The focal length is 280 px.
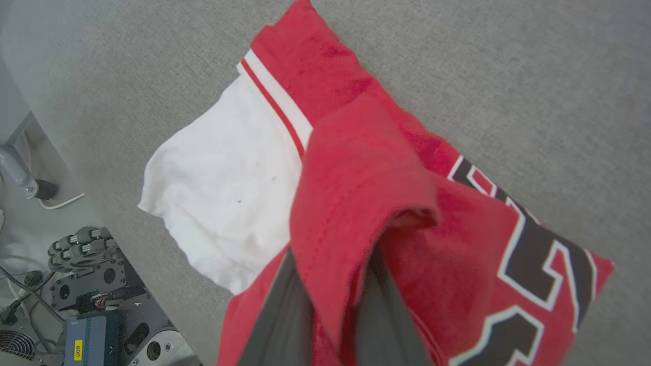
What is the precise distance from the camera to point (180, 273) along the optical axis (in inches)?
8.34

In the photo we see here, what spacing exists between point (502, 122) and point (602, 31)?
0.094 metres

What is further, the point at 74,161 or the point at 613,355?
the point at 74,161

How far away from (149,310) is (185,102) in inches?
15.48

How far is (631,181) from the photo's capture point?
13.9 cm

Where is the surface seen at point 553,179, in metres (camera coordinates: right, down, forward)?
(0.127, -0.002, 0.148)

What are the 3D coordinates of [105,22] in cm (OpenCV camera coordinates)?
(-22.8, -16.6, 28.0)

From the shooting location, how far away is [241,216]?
162 mm

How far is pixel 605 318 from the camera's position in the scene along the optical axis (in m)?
0.129

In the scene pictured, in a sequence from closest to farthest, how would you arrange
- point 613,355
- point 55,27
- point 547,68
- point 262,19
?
point 613,355 → point 547,68 → point 262,19 → point 55,27

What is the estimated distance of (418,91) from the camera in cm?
17.8

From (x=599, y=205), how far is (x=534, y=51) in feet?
0.331

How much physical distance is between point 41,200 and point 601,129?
1.113m

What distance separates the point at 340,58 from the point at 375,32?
4.6 centimetres

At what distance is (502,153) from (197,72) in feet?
0.771

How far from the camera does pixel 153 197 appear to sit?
18.8cm

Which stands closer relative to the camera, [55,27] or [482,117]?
[482,117]

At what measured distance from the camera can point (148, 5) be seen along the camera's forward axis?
265 millimetres

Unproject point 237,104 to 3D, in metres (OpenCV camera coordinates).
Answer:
(-0.057, -0.051, 0.179)

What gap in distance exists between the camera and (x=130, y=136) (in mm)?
244

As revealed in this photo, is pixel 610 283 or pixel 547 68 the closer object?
pixel 610 283

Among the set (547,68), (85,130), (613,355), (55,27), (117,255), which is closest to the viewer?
(613,355)

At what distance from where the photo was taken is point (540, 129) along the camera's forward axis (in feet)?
0.511
